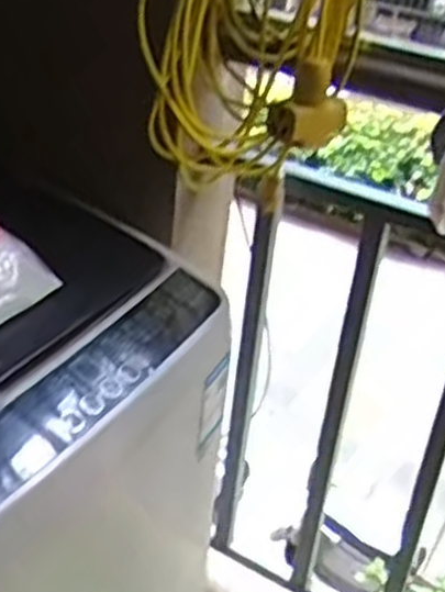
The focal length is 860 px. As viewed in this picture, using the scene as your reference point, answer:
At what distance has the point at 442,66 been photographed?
86.3 centimetres

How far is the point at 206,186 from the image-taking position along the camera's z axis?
104.6cm

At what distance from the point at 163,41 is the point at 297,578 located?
0.864 m

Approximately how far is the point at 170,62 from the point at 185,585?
0.837 m

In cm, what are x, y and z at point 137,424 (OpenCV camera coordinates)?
(-12.1, 18.2, 122.1)

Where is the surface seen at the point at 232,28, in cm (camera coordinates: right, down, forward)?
(1.1, -29.5, 93.5)

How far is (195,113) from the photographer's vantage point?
0.914 m

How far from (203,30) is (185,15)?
40 mm

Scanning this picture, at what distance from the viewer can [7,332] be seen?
0.868 meters

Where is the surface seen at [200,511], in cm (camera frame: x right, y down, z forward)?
(-3.4, 32.5, 131.4)

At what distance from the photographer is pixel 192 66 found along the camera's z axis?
904 millimetres

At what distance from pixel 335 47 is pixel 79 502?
0.732 metres

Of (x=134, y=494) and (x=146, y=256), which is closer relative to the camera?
(x=146, y=256)

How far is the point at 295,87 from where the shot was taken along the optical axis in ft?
2.998

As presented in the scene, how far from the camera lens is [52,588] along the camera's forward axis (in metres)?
1.242

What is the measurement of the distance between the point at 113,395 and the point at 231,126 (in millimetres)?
358

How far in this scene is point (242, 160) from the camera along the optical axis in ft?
3.380

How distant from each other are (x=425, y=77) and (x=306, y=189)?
0.225 m

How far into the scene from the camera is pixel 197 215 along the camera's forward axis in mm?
1080
